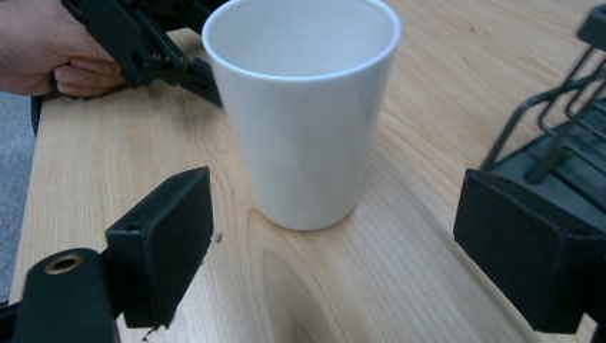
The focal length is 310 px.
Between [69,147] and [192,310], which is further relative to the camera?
[69,147]

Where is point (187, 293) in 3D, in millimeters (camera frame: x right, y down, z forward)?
(-57, 61, 153)

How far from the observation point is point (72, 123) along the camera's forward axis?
0.240m

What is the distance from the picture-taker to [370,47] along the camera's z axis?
13.7cm

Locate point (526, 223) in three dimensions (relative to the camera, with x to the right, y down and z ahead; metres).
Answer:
(0.050, 0.012, 0.069)

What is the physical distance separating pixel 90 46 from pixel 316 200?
19.0 centimetres

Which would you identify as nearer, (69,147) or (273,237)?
(273,237)

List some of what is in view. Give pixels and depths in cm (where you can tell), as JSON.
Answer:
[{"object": "cup", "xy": [308, 129], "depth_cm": 11.0}, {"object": "basket", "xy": [558, 136]}]

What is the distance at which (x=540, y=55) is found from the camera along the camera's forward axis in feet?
0.928

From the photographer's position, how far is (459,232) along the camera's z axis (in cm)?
9.3

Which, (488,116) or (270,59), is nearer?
(270,59)

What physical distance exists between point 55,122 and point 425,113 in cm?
28.7

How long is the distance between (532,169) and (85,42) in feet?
0.943

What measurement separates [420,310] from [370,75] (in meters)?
0.112

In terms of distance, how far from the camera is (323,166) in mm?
129

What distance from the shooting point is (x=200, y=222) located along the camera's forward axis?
8.6 cm

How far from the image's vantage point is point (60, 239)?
175 mm

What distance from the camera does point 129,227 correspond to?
0.206ft
